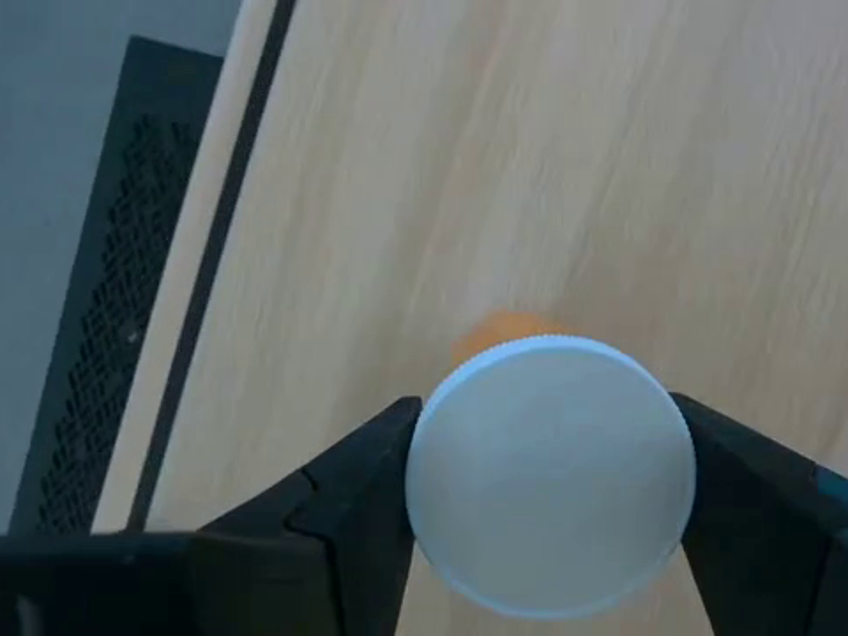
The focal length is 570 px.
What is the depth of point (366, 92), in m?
0.180
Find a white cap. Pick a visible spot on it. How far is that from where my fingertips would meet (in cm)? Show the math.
Where the fingertips would meet: at (537, 423), depth ≈ 11.0 cm
White cap: at (552, 477), depth ≈ 8.5 cm
Ahead = object depth − fingertip depth = 8.5 − 11.0 = -2.5 cm
Right of the fingertips ≈ 0.0 cm
Down from the fingertips ≈ 0.4 cm
Straight-line distance = √(ahead² + right² + down²) = √((-2.5)² + 0.0² + 0.4²) = 2.5 cm
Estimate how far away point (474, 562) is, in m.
0.085
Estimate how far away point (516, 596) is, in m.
0.085
